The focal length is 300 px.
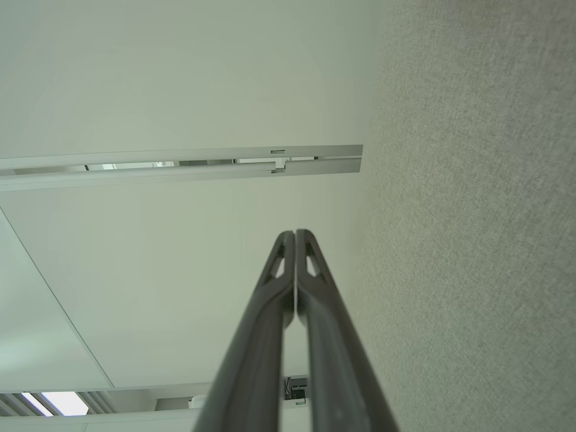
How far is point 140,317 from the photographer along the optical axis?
1029 mm

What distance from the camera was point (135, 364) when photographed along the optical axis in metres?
1.169

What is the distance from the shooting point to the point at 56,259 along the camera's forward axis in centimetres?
88.0

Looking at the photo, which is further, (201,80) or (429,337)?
(201,80)

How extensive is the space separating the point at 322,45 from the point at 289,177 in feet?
1.035

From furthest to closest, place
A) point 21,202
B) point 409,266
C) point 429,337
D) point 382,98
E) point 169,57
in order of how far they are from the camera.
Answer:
1. point 21,202
2. point 169,57
3. point 382,98
4. point 409,266
5. point 429,337

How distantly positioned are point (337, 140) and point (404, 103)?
1.547ft

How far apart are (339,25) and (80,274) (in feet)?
3.326

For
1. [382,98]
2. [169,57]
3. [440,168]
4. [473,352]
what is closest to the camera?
[473,352]

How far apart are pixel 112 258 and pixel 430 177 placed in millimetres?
941

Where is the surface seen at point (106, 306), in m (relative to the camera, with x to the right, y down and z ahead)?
(-0.624, 0.310, 0.991)

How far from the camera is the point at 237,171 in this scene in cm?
76.9

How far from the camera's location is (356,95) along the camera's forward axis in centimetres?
68.4

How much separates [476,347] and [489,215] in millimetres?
89

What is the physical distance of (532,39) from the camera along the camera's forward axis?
0.458 feet

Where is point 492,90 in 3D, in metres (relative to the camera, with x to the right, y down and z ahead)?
(0.117, -0.072, 0.168)

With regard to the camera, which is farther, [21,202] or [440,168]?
[21,202]

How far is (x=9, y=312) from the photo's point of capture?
0.969 meters

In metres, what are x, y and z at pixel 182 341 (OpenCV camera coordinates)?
(-0.407, 0.481, 1.116)

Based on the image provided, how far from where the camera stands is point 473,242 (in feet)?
0.620

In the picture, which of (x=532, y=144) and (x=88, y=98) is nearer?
(x=532, y=144)

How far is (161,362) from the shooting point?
1.175m
